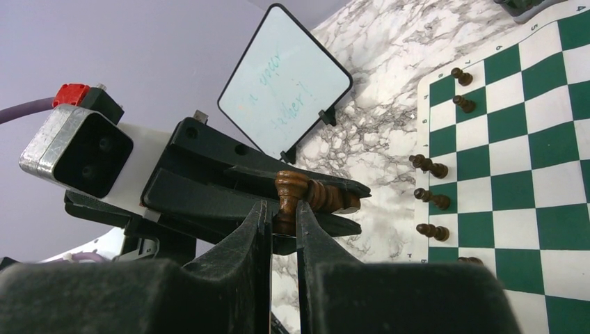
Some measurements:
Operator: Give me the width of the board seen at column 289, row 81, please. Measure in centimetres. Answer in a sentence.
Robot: The span of the board seen at column 289, row 81 from edge to edge is 20.5 cm.
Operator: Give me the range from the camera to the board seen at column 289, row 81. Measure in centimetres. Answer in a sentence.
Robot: In camera coordinates, the board seen at column 289, row 81 has a depth of 60.7 cm.
